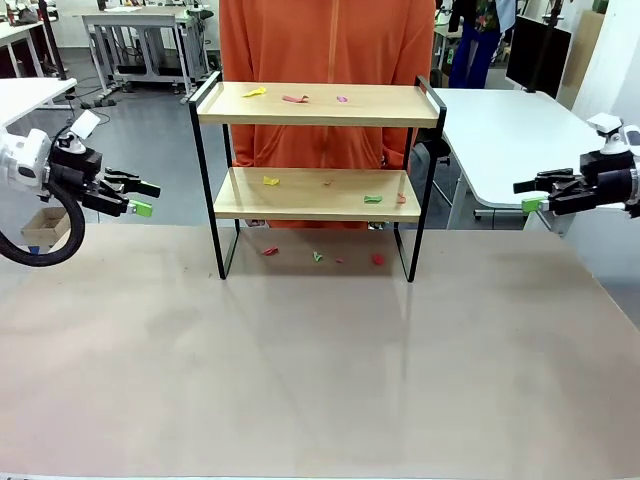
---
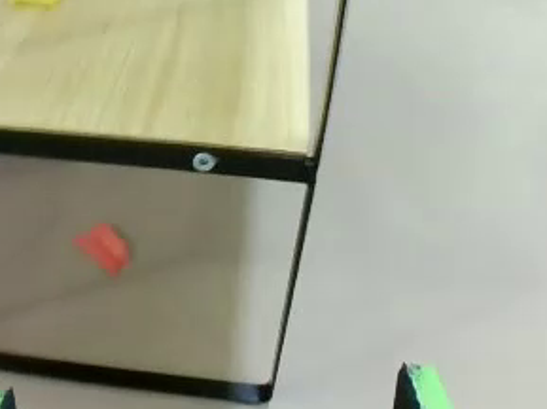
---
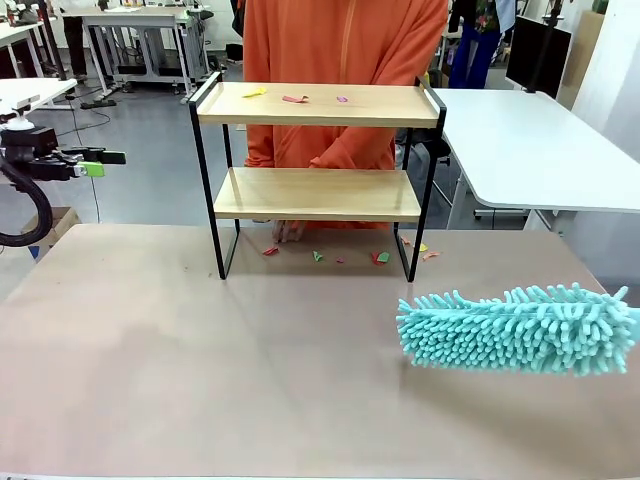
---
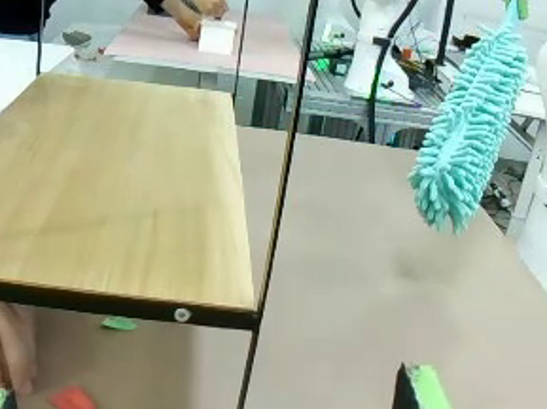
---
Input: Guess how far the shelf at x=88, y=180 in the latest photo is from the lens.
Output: About 43.0 cm.
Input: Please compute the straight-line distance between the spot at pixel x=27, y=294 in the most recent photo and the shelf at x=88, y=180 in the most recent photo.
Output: Somewhere around 12.9 cm.
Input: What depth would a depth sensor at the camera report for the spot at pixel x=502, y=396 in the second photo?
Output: The camera is 35.6 cm from the spot at pixel x=502, y=396 in the second photo.
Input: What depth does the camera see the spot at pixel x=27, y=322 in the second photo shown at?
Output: Somewhere near 35.9 cm.
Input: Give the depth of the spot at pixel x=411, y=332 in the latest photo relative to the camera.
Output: That's 63.6 cm.
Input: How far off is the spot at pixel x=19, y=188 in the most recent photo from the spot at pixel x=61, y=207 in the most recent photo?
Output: My estimate is 3.7 cm.
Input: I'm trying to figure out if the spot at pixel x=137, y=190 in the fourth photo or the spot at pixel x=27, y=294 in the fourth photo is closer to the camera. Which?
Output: The closer one is the spot at pixel x=27, y=294 in the fourth photo.
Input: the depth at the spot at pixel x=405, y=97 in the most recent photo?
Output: Estimated at 207.7 cm.
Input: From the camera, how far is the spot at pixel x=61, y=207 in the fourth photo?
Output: Looks like 39.0 cm.
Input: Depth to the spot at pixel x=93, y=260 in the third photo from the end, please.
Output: I'd estimate 39.8 cm.
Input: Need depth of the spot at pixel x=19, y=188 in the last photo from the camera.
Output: It's about 40.5 cm away.
